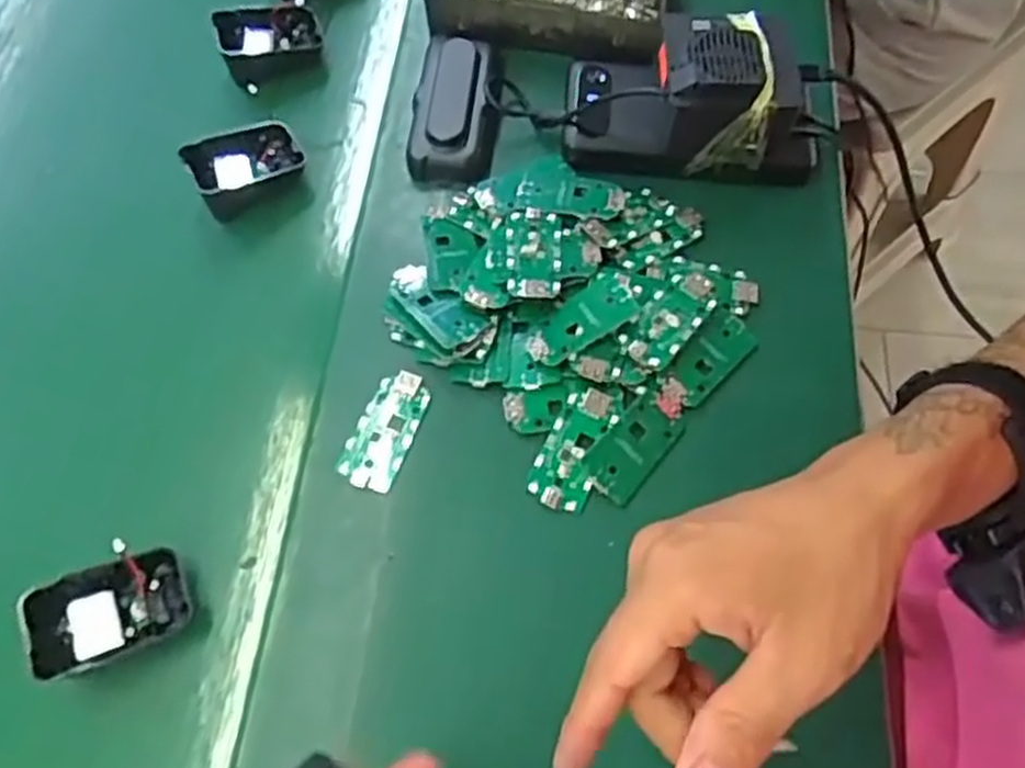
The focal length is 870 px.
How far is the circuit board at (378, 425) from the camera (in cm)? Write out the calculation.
Opposite edges: (413, 372), (357, 488)
Actual size ≈ 6.9 cm
Size in the image = √((413 − 357)² + (488 − 372)²) = 129 px
Depth = focal length × actual size / size in the image = 870 × 6.9 / 129 = 46.5 cm
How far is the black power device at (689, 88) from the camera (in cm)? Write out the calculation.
Opposite edges: (566, 87), (805, 103)
Actual size ≈ 14.4 cm
Size in the image = √((805 − 566)² + (103 − 87)²) = 240 px
Depth = focal length × actual size / size in the image = 870 × 14.4 / 240 = 52.2 cm
